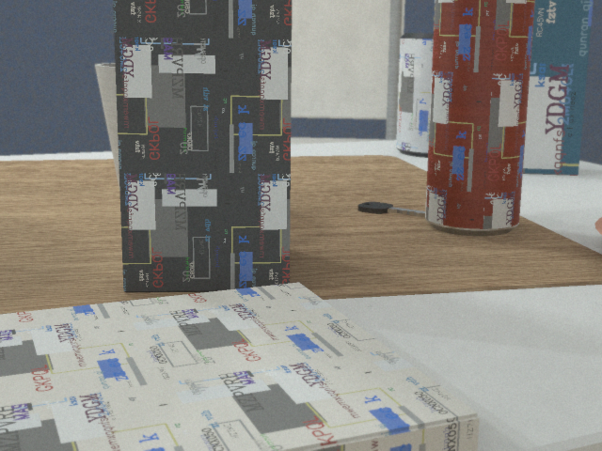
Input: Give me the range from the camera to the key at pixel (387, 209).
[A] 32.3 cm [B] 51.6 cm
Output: B
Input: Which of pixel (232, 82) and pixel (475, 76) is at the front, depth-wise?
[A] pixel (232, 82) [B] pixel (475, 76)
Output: A
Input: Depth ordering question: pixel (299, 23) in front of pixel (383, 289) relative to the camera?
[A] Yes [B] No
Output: B
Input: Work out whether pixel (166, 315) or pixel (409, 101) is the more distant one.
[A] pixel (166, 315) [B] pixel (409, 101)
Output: B
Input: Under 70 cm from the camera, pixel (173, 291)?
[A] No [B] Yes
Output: B
